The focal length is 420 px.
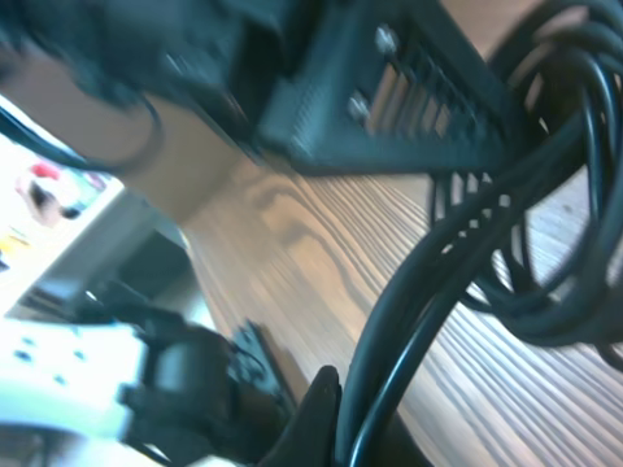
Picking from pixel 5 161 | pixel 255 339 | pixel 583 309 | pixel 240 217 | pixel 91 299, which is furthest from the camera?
pixel 91 299

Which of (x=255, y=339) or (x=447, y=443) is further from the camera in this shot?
(x=255, y=339)

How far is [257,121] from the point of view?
0.382 feet

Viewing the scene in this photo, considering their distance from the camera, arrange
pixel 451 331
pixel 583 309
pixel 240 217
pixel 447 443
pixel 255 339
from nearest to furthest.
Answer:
pixel 583 309 < pixel 447 443 < pixel 451 331 < pixel 255 339 < pixel 240 217

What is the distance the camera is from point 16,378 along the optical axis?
0.840 feet

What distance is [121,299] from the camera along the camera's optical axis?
2340 millimetres

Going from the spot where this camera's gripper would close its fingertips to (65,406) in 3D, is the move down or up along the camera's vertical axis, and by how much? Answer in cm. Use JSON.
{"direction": "down", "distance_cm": 6.7}

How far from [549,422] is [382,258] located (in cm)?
22.4

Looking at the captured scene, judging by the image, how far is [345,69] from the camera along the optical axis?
0.370 ft

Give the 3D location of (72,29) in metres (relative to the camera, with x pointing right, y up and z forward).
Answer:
(-0.064, 0.055, 0.119)

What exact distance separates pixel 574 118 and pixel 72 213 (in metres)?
2.024

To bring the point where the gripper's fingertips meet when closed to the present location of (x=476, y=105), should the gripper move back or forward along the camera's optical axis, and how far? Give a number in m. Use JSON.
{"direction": "forward", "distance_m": 0.032}

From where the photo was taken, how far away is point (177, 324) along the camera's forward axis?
32.8cm

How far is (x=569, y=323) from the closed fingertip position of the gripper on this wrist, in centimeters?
6.5

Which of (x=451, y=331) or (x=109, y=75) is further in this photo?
(x=451, y=331)

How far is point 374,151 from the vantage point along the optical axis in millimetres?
118

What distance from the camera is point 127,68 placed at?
0.396ft

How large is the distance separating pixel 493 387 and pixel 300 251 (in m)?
0.304

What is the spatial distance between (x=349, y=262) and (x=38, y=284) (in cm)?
184.5

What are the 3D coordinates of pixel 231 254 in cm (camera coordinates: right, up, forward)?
(-12.1, -3.3, 66.1)

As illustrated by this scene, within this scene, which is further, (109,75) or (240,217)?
(240,217)

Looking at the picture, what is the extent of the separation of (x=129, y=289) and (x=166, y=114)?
1817mm

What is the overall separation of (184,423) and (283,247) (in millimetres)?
326

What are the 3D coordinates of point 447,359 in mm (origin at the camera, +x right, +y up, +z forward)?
(112, -105, 339)

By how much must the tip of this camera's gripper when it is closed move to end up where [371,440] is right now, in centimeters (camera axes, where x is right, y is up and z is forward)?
(0.1, 0.4, -3.3)

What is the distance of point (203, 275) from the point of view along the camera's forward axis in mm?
681

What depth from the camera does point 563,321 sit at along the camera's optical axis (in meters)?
0.110
